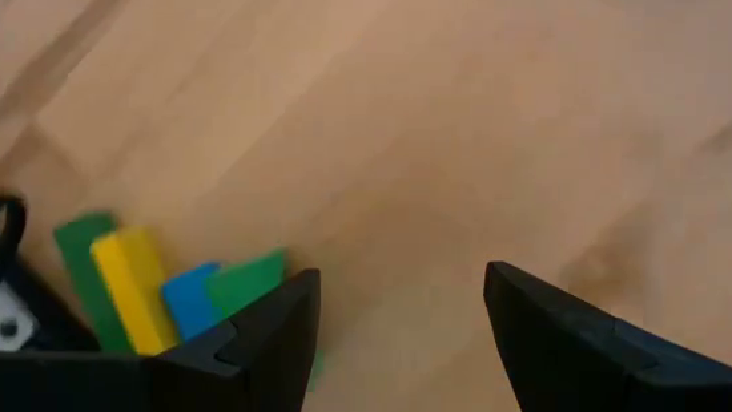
If I'm looking through this camera, how far away is the spot at pixel (240, 8)? Tell me briefly.
=> Looks like 202 millimeters.
How far is the spot at pixel (413, 320) from me, looking through this camera? Tell me briefly.
=> About 208 millimeters from the camera.
Say how far the spot at pixel (212, 0) is from the spot at pixel (413, 320). Tell me briefly.
=> Roughly 182 millimeters.
What's the distance from my viewpoint to the spot at pixel (144, 173)? Tell me briefly.
=> 214 millimeters, roughly.
